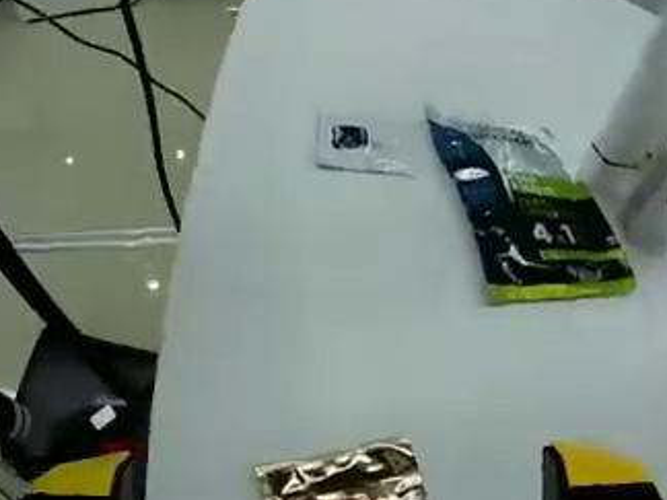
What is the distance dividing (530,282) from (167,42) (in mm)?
2055

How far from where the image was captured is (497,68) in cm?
38.3

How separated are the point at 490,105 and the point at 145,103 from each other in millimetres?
1469

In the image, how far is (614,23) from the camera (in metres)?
0.656

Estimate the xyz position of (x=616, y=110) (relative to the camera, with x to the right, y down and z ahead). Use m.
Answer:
(0.190, -0.095, 0.236)

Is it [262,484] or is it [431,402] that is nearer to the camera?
[262,484]

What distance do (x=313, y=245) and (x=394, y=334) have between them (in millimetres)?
62

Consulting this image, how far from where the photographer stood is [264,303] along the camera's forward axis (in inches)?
7.85

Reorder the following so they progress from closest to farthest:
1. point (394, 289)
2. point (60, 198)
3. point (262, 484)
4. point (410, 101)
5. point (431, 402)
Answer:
point (262, 484) → point (431, 402) → point (394, 289) → point (410, 101) → point (60, 198)

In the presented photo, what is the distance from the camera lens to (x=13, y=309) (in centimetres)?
90.1

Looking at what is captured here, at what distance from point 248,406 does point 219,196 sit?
0.395ft

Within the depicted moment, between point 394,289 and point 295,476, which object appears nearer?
point 295,476

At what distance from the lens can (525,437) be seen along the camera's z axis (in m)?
0.171

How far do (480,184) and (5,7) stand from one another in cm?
361.0

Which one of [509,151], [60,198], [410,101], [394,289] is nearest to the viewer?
[394,289]

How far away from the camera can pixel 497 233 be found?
238 mm

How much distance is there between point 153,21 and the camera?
6.288ft

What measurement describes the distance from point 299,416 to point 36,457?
2.589 feet

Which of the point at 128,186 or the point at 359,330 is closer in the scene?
the point at 359,330

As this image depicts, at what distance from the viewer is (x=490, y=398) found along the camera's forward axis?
0.182 m

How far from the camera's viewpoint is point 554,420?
17.6 cm

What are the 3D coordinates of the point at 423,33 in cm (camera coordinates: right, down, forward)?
(9.4, -22.8, 41.0)

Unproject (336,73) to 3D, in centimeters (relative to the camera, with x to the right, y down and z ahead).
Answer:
(0.3, -14.4, 33.3)
